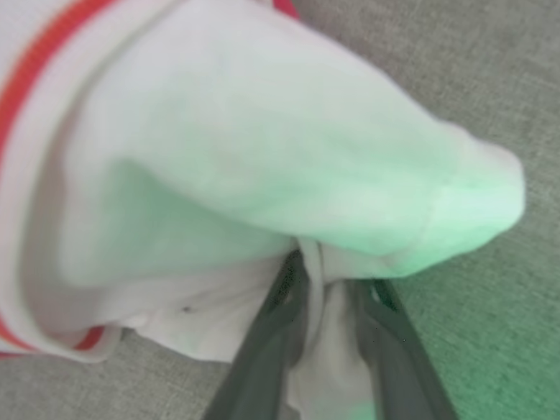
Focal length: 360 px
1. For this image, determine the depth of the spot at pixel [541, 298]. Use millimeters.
80 mm
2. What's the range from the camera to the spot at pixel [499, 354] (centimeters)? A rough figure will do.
8 cm
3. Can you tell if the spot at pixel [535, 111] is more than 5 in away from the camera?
No
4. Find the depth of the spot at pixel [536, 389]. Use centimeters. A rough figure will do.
8 cm
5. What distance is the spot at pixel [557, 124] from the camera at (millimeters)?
79 mm
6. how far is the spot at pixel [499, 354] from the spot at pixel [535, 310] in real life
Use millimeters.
14 mm
